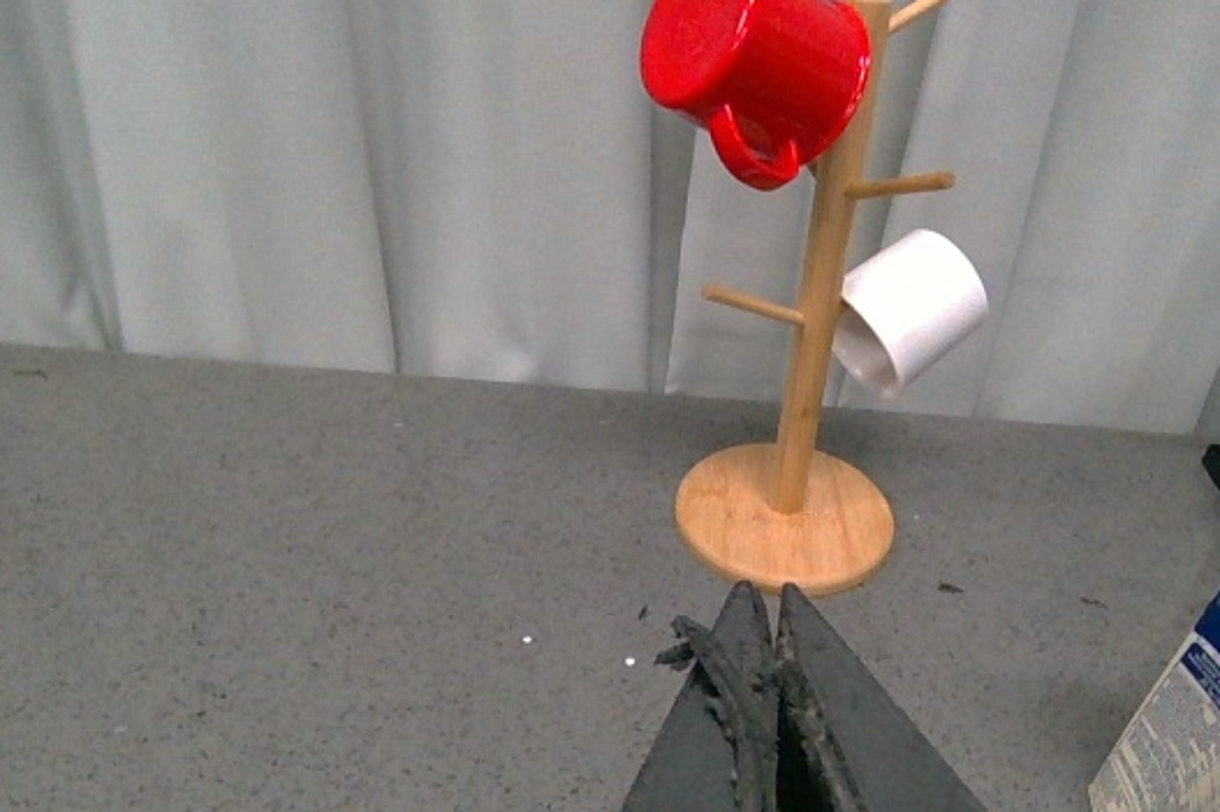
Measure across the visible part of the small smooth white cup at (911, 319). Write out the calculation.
True span ~ 6.3 cm
Opposite edges: (865, 262), (941, 356)
Span in pixels = sqrt((941 - 865)**2 + (356 - 262)**2) = 121 px
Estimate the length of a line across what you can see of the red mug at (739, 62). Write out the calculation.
True span ~ 9.2 cm
Opposite edges: (650, 15), (848, 120)
Span in pixels = sqrt((848 - 650)**2 + (120 - 15)**2) = 224 px
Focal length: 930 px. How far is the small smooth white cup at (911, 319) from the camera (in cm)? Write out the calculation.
Depth = focal length * true span / span in pixels = 930 * 6.3 / 121 = 48.4 cm
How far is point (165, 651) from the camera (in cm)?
44.6
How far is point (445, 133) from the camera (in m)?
0.586
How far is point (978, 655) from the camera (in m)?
0.479
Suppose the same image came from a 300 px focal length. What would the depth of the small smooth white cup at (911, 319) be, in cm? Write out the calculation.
Depth = focal length * true span / span in pixels = 300 * 6.3 / 121 = 15.6 cm
